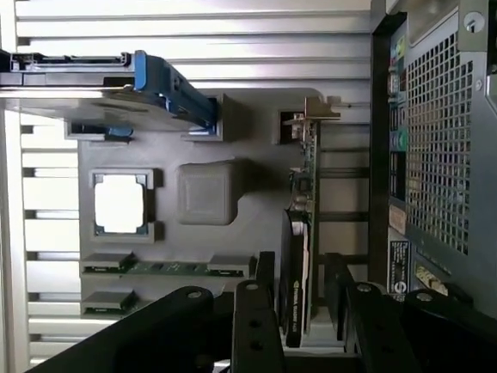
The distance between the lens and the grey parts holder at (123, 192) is 29.2 centimeters.
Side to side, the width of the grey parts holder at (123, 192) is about 5.1 centimeters.
